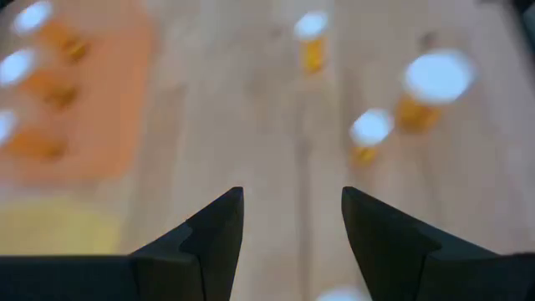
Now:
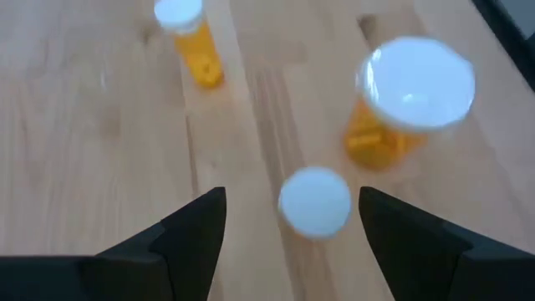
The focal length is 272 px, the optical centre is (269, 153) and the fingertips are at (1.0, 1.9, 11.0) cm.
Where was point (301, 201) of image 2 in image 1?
[361, 129]
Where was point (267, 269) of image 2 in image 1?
[334, 174]
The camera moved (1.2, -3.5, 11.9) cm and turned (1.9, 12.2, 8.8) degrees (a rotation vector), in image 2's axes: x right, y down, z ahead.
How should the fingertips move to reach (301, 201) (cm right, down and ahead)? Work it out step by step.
Match in image 1: (361, 129)
Lens distortion: small
With the camera's turn undone = (361, 129) rotated by (-1.9, -12.2, -8.8) degrees = (296, 130)
Shift in y = 130 - 201 = -71 px
Pixels from centre = 130 - 153 = -23 px
Depth = (focal length * move down - pixels from centre * move ahead) / shift = (272 * (-3.5) - (-23) * 11.9) / (-71) = (-952 - (-273.7)) / (-71) = -678.3 / (-71) = 9.6 cm
Right of the camera = (x - centre x) * depth / focal length = (301 - 269) * 9.6 / 272 = 1.1 cm
Down from the camera = (y - centre y) * depth / focal length = (201 - 153) * 9.6 / 272 = 1.7 cm
From the fingertips = (right, down, depth) - fingertips = (1.1, 1.7, 9.6) - (1.0, 1.9, 11.0) = (0.1, -0.2, -1.4) cm
Would the fingertips close on that exact spot? yes
